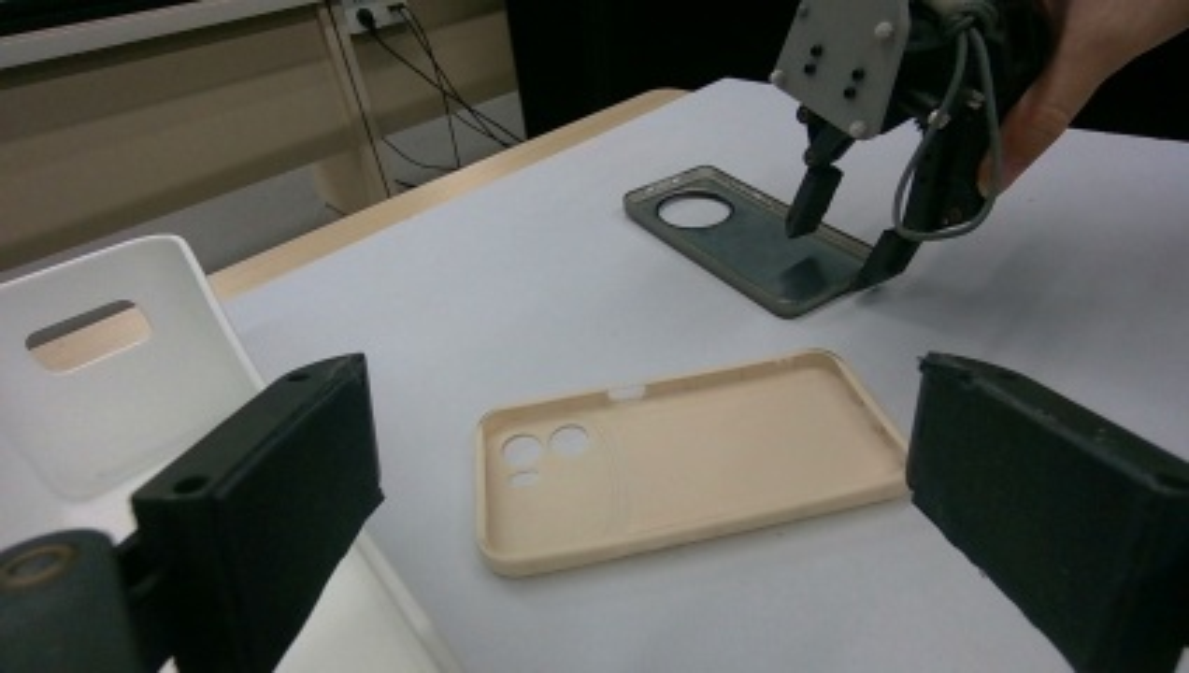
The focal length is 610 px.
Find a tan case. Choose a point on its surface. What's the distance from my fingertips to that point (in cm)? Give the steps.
Where the fingertips would meet: pixel (645, 377), depth ≈ 11.4 cm
Tan case: pixel (688, 452), depth ≈ 25.7 cm
Forward = object depth - fingertip depth = 25.7 - 11.4 = 14.3 cm
Right of the fingertips ≈ 3.0 cm
Down from the fingertips ≈ 4.1 cm
Distance = sqrt(forward^2 + right^2 + down^2) = sqrt(14.3^2 + 3.0^2 + 4.1^2) = 15.2 cm
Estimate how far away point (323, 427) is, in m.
0.079
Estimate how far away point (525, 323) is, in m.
0.344
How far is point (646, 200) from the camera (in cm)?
44.5
